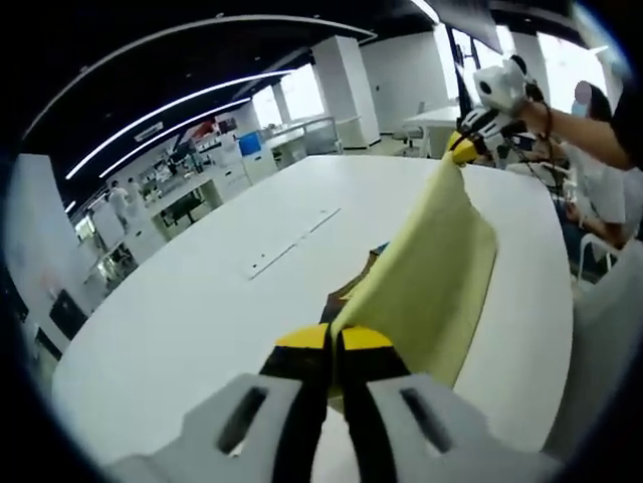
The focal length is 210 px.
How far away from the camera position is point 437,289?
179mm

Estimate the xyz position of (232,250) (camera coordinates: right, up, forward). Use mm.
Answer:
(-267, -32, 531)

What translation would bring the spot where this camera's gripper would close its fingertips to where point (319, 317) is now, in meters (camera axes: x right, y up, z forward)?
(-0.014, -0.069, 0.181)

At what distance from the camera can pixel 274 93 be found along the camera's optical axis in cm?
531.2

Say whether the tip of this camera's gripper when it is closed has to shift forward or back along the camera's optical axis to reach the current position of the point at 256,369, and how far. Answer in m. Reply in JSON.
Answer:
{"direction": "forward", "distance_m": 0.123}

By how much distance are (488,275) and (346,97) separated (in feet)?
14.54

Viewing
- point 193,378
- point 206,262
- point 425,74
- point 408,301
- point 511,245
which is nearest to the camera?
point 408,301

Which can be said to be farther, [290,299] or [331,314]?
[290,299]

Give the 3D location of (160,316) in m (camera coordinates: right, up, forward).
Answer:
(-0.424, -0.194, 0.371)

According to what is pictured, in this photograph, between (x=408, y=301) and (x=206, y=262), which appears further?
(x=206, y=262)

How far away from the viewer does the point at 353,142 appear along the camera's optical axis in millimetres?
4048

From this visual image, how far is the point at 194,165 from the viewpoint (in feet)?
15.26

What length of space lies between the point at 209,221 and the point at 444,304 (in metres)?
0.85

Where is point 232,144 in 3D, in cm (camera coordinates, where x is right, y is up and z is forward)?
(-116.9, 111.1, 214.7)

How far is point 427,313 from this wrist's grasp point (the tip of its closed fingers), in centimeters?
9.6

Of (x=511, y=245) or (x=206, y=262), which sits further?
(x=206, y=262)

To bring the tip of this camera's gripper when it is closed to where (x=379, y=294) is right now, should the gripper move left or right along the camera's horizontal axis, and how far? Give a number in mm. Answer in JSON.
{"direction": "right", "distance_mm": 33}

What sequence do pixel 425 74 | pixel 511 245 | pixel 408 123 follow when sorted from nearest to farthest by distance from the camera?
pixel 511 245 → pixel 408 123 → pixel 425 74

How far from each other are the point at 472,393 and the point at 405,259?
19.1cm

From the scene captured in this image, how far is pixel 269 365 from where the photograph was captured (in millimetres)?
74

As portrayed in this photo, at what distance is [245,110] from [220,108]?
89.4 cm

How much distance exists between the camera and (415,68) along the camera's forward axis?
127.13 inches

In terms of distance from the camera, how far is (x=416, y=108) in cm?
382.5

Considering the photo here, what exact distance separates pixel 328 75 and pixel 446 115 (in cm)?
284.4

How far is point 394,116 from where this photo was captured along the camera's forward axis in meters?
4.26

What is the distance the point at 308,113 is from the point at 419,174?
219.61 inches

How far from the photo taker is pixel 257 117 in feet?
19.12
